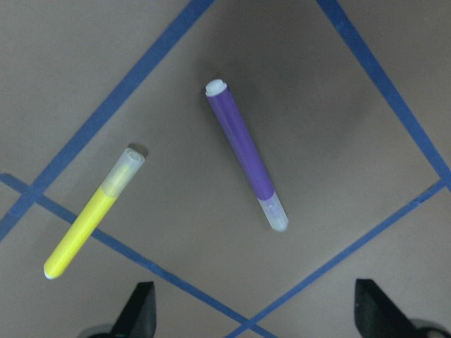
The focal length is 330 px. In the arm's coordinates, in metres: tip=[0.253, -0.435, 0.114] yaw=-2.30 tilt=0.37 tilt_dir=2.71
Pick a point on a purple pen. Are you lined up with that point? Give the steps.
Purple pen: pixel (220, 96)
Going straight down, the gripper lands at: (227, 181)
Error right in the image ~ -0.005 m
Error up in the image ~ 0.072 m
Image right, in the arm's axes = (cos(yaw), sin(yaw)) = (cos(-2.30), sin(-2.30)) = (-0.666, -0.746)
Image up, in the arm's axes = (-sin(yaw), cos(yaw)) = (0.746, -0.666)
Move = error right * image right + error up * image up = -0.005 * (-0.666, -0.746) + 0.072 * (0.746, -0.666) = (0.057, -0.044) m
New position = tip + move = (0.253, -0.435) + (0.057, -0.044) = (0.310, -0.479) m
Length of the move = sqrt(0.057**2 + (-0.044)**2) = 0.072 m
Lined up (within 0.02 m)? 0.072 >= 0.02, so no
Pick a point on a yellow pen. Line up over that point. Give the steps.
Yellow pen: pixel (130, 161)
Going straight down, the gripper lands at: (227, 181)
Error right in the image ~ -0.069 m
Error up in the image ~ 0.029 m
Image right, in the arm's axes = (cos(yaw), sin(yaw)) = (cos(-2.30), sin(-2.30)) = (-0.666, -0.746)
Image up, in the arm's axes = (-sin(yaw), cos(yaw)) = (0.746, -0.666)
Move = error right * image right + error up * image up = -0.069 * (-0.666, -0.746) + 0.029 * (0.746, -0.666) = (0.068, 0.032) m
New position = tip + move = (0.253, -0.435) + (0.068, 0.032) = (0.321, -0.403) m
Length of the move = sqrt(0.068**2 + 0.032**2) = 0.075 m
Lined up already (within 0.02 m)? 0.075 >= 0.02, so no
